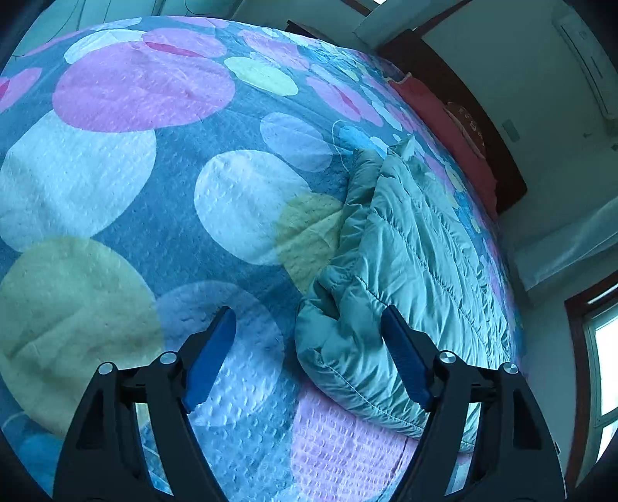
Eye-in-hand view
point (327, 228) depth estimate: 7.2 in
point (299, 149) distance from viewpoint: 8.0 in
point (494, 188) distance from lens: 45.6 in
point (194, 249) vs point (133, 310) farther: point (194, 249)
point (426, 234) camera depth: 7.0 in
measured depth of point (409, 83): 41.7 in
distance point (494, 188) to point (426, 234): 59.7 in
